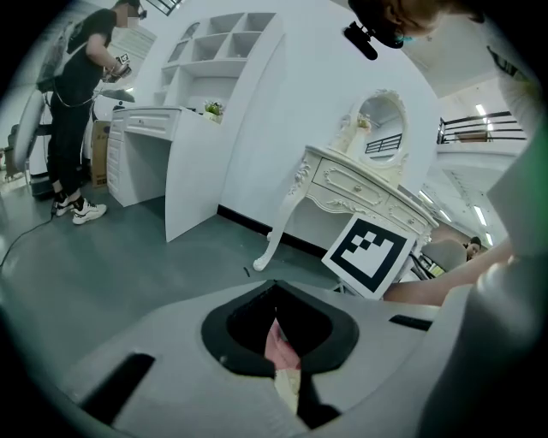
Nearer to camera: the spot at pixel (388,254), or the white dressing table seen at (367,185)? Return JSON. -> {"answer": "spot at pixel (388,254)"}
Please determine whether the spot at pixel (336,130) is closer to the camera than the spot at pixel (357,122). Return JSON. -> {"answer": false}
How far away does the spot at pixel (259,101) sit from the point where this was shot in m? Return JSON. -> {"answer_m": 0.829}
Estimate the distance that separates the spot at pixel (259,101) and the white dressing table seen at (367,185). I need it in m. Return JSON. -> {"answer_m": 1.006}
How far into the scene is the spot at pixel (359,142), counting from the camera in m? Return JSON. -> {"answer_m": 0.722}
